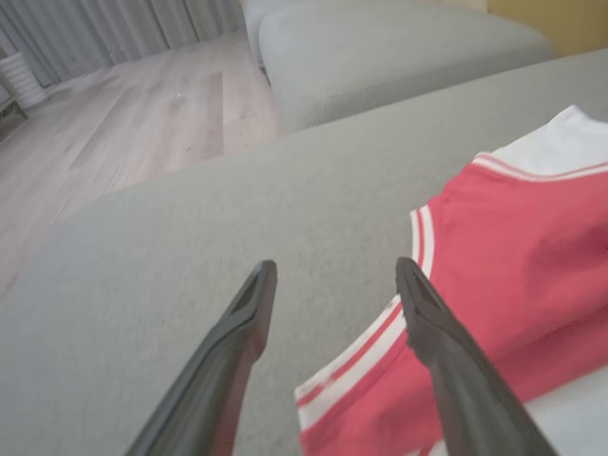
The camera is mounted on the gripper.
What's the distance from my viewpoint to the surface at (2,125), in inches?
about 97.2 inches

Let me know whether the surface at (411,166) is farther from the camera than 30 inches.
no

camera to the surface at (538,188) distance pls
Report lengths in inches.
about 7.8 inches

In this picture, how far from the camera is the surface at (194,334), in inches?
about 8.2 inches

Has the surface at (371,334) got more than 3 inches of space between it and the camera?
yes

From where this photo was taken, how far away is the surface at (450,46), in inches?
about 23.2 inches

